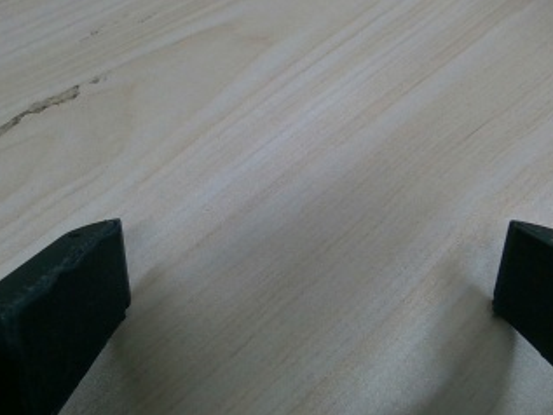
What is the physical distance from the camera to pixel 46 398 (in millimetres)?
60

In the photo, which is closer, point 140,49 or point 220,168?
point 220,168

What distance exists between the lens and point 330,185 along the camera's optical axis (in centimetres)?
11.5

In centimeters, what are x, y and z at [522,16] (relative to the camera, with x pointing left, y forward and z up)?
(-9.8, 14.9, 7.6)

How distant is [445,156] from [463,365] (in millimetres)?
62

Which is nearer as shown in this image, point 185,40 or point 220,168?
point 220,168

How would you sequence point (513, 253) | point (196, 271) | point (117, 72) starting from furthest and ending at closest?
point (117, 72)
point (196, 271)
point (513, 253)

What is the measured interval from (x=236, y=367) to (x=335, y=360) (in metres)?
0.025

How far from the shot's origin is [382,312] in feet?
0.322

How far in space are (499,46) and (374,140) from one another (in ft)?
0.224

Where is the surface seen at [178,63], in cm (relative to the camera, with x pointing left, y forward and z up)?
(3.6, 13.8, 5.2)

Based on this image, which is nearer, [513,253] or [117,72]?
[513,253]

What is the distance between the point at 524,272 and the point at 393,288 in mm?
32

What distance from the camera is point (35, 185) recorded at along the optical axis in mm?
115

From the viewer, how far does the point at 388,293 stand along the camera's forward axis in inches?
3.96

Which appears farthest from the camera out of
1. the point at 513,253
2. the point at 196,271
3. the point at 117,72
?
the point at 117,72

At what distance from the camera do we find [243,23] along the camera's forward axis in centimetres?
14.7

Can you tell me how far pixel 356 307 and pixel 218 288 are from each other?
0.037 m

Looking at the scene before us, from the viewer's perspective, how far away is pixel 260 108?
0.128 meters

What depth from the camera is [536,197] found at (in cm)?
11.3

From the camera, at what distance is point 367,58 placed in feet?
0.456

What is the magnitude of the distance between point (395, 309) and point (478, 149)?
0.061 m

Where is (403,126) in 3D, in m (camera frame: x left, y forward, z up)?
(-0.042, 0.125, 0.027)
